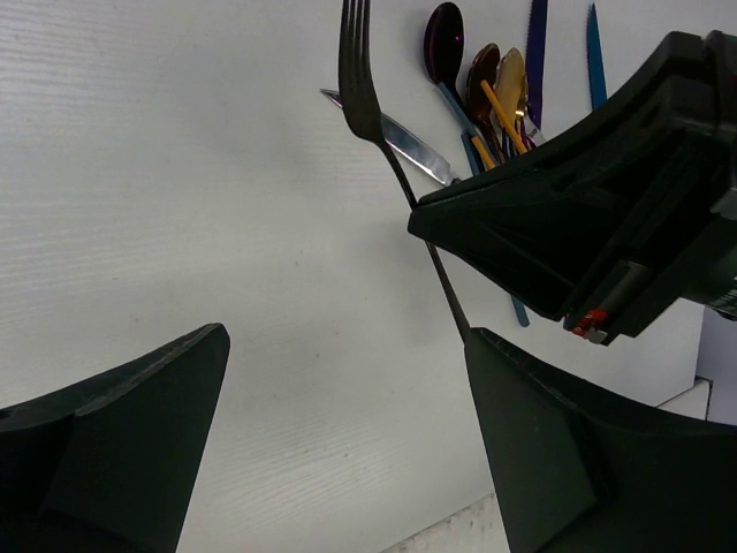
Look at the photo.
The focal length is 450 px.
The fingertips would draw level with the purple spoon near <443, 40> after a forward move of 23.1 cm.
The horizontal offset in the image from the tool tip to the purple spoon near <443, 40> is 5.7 cm to the right.
